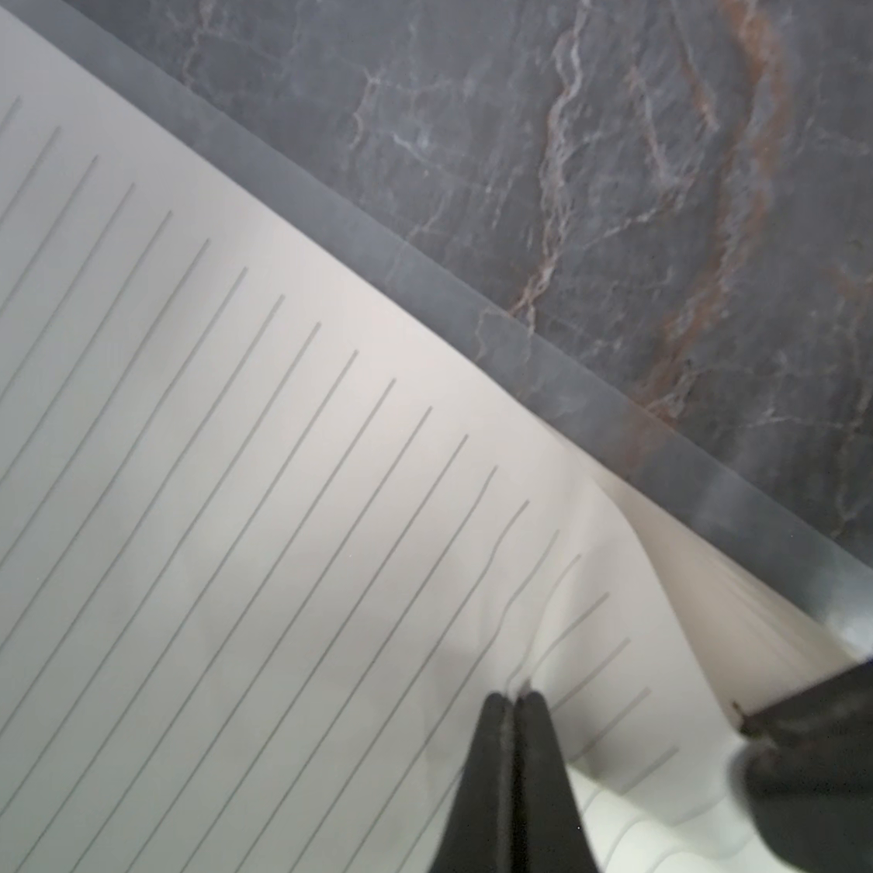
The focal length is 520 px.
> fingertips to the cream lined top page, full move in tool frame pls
left by 6.3 cm, up by 2.4 cm, forward by 1.6 cm
